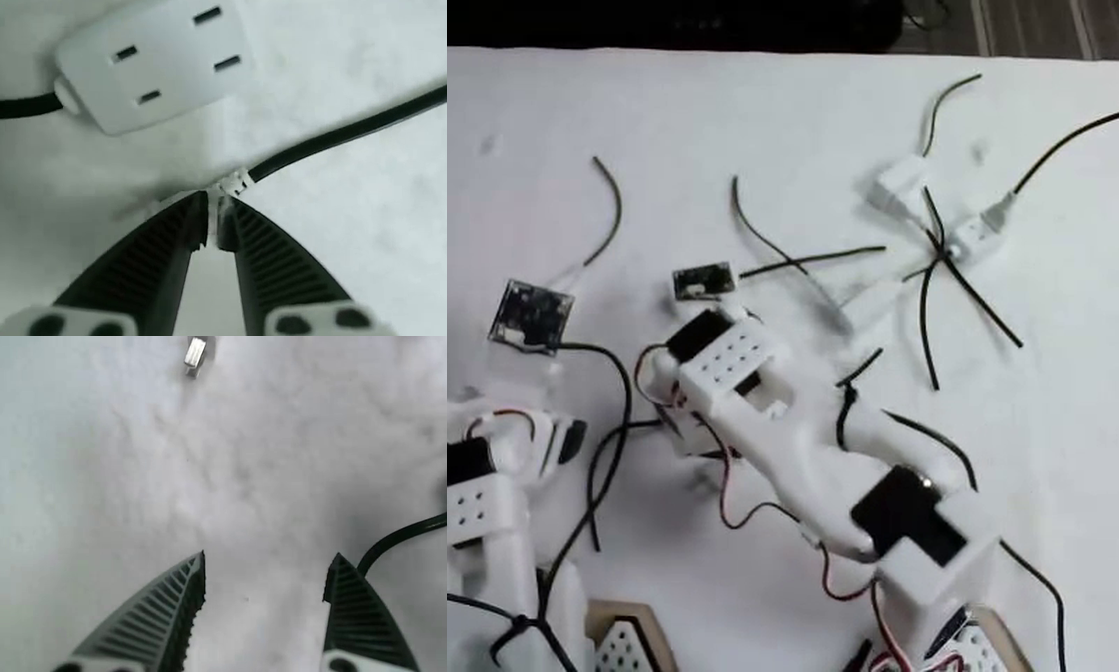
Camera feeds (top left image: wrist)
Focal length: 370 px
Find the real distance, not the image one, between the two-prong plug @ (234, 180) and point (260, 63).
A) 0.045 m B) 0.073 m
A
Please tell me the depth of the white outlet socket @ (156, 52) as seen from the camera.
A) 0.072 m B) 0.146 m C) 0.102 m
C
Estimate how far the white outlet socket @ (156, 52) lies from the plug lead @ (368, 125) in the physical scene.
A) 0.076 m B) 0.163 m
A
